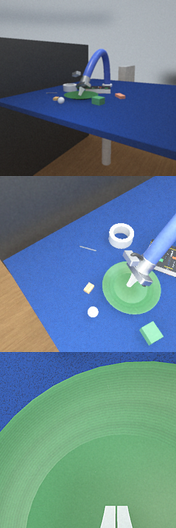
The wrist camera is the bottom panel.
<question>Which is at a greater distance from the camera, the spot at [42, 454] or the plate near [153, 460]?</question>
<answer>spot at [42, 454]</answer>
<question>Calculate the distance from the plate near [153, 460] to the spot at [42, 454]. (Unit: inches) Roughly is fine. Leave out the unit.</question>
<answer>3</answer>
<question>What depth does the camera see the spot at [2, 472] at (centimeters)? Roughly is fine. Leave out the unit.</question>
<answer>17</answer>
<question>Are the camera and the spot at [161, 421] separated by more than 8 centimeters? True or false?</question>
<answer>True</answer>
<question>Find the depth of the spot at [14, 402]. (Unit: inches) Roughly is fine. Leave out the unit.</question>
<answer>9</answer>
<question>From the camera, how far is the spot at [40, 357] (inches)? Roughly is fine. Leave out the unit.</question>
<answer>9</answer>
